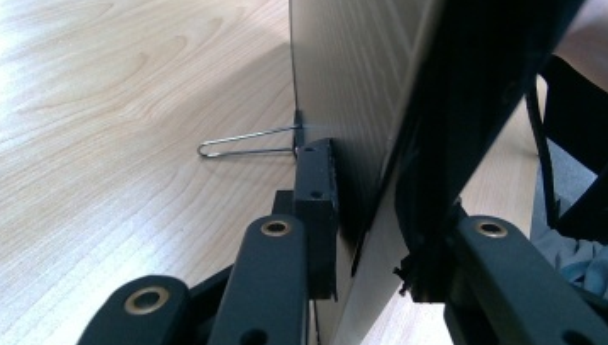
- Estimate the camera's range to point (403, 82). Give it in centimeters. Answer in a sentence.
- It's 5.1 centimeters away.
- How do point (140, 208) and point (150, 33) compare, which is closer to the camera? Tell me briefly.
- Closer: point (140, 208)
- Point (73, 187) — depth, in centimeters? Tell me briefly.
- Somewhere near 21.8 centimeters.
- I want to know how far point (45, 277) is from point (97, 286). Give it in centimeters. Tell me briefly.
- ~2.4 centimeters
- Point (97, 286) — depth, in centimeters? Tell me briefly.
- About 19.3 centimeters from the camera.
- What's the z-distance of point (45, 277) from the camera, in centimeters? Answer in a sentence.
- That's 18.9 centimeters.
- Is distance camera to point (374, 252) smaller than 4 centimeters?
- nope
